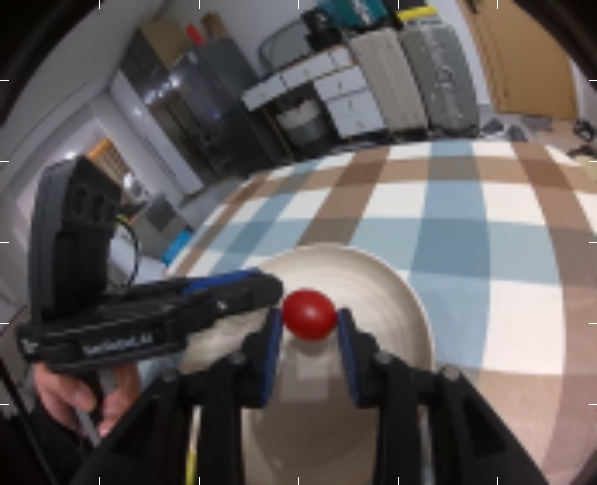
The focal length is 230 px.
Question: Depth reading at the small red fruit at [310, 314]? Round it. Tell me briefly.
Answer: Depth: 12 cm.

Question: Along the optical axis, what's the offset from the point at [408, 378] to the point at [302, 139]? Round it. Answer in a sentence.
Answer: The point at [302, 139] sits 155 cm further back.

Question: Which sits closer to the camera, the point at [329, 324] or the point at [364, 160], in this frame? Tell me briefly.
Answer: Going with the point at [329, 324].

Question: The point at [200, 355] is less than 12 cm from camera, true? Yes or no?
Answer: No

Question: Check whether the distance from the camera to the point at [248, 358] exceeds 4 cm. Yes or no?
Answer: Yes

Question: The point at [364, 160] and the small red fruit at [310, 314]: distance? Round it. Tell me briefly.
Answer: approx 29 cm

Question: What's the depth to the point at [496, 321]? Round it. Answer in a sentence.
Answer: That's 11 cm.

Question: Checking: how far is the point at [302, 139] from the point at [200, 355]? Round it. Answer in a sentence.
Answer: That's roughly 177 cm.

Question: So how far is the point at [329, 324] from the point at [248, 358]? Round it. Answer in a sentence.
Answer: They're about 5 cm apart.

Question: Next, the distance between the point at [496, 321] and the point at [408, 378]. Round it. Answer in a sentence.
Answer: I'd say 10 cm.

